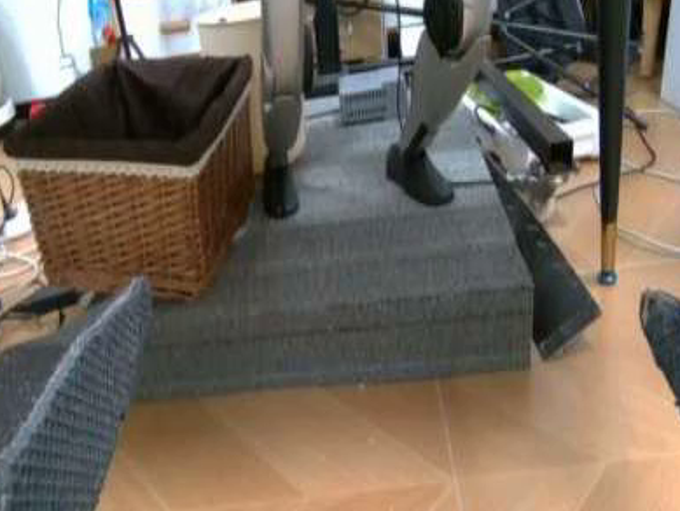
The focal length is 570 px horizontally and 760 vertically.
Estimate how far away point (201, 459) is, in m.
0.851
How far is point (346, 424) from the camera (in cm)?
86.8
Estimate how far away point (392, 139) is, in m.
1.407
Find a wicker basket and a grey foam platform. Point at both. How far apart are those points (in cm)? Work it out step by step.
Wicker basket: pixel (112, 221), depth ~ 91.2 cm
Grey foam platform: pixel (376, 286), depth ~ 92.4 cm
Offset across the image ~ 43.5 cm
Depth offset = 92.4 - 91.2 = 1.2 cm
Straight-line distance = sqrt(offset across the image**2 + depth offset**2) = sqrt(43.5**2 + 1.2**2) = 43.5 cm
